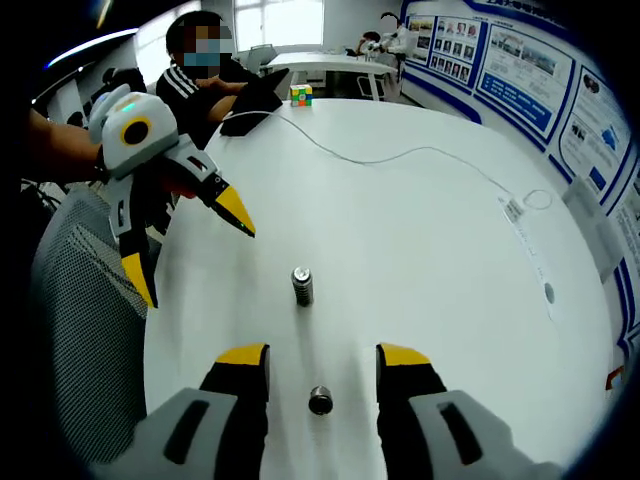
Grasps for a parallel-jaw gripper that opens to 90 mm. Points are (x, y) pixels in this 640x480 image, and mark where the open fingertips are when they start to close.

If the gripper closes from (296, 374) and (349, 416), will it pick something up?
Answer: Yes

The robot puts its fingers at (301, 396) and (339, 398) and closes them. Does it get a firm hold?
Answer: Yes

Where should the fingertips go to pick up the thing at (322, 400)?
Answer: [[295, 400], [344, 397]]

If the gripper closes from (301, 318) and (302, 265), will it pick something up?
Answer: Yes

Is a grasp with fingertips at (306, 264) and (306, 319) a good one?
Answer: Yes

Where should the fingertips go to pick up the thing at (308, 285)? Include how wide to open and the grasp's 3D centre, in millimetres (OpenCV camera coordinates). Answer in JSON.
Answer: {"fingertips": [[285, 285], [322, 293]], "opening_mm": 32, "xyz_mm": [-17, 36, 176]}

